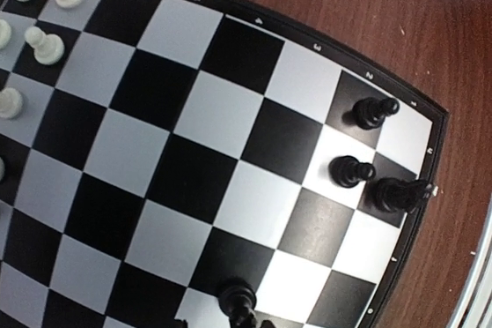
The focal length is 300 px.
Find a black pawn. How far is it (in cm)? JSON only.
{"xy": [239, 299], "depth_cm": 12.1}
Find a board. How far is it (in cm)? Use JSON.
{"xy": [193, 136], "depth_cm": 13.0}
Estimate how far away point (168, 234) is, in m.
0.13
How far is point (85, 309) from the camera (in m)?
0.13
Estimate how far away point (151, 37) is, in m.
0.13
